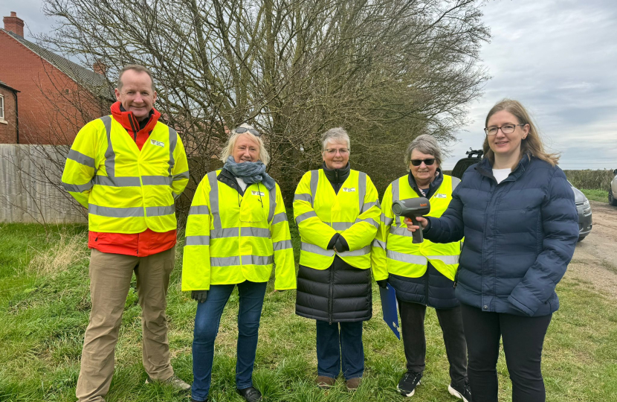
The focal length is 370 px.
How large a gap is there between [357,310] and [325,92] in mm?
5638

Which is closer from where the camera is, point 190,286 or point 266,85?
point 190,286

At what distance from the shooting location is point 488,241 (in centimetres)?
222

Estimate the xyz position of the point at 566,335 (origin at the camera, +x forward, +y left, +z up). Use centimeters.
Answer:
(462, -323, -168)

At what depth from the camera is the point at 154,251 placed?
9.00 ft

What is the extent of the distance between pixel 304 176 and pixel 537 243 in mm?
1817

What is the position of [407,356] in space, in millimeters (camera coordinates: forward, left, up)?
(3227, -869, -1363)

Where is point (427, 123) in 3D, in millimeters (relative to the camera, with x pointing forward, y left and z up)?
(13141, -4227, 2743)

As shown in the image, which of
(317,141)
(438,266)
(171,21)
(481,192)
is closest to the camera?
(481,192)

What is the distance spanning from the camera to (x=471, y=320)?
91.9 inches

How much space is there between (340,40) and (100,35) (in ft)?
15.4

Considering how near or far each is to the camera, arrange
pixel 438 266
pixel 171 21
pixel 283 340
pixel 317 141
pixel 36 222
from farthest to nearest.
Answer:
1. pixel 36 222
2. pixel 317 141
3. pixel 171 21
4. pixel 283 340
5. pixel 438 266

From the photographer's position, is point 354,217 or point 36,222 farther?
point 36,222

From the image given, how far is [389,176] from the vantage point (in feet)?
37.5

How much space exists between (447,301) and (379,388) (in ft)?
3.19

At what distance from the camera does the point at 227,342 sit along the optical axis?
4.11 metres

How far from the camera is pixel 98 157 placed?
8.56 ft

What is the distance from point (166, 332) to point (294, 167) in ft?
15.0

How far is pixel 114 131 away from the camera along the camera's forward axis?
264cm

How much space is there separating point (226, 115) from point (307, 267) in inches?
154

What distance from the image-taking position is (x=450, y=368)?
3152mm

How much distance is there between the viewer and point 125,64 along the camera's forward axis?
236 inches

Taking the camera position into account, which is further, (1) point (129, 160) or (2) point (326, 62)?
(2) point (326, 62)
